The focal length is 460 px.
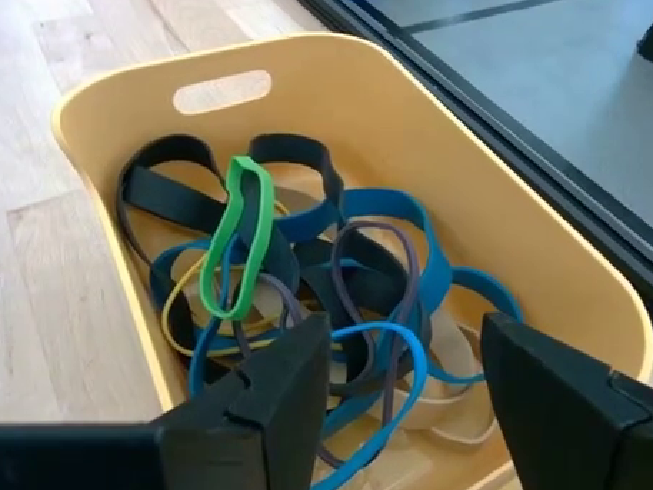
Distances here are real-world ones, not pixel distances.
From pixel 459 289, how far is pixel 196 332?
11.2cm

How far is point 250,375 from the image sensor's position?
74 millimetres

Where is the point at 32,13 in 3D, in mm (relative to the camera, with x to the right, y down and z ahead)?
(-229, -181, 380)

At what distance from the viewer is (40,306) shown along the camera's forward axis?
0.217m

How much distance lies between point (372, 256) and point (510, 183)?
0.059 m

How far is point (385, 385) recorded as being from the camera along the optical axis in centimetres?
15.7

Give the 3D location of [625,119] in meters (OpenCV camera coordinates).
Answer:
(1.200, -0.506, 1.774)

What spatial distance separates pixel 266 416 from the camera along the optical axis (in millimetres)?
61

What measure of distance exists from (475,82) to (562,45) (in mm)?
606

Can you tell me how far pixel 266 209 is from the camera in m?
0.180

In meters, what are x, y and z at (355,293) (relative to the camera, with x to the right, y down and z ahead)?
(0.012, 0.020, 0.186)

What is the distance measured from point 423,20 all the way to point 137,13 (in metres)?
2.103

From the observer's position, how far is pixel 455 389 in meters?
0.174

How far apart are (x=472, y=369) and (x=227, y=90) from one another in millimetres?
170

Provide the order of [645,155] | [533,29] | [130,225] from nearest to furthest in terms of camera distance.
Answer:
1. [130,225]
2. [645,155]
3. [533,29]

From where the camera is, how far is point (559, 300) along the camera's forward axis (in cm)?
15.8

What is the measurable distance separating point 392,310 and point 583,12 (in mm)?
2812

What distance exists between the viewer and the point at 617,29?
2.237m

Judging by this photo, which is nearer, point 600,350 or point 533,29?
point 600,350

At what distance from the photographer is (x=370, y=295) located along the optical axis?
185 millimetres

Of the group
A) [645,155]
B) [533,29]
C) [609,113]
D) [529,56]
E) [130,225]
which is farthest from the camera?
[533,29]

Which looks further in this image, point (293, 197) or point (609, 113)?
point (609, 113)

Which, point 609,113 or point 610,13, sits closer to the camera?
point 609,113
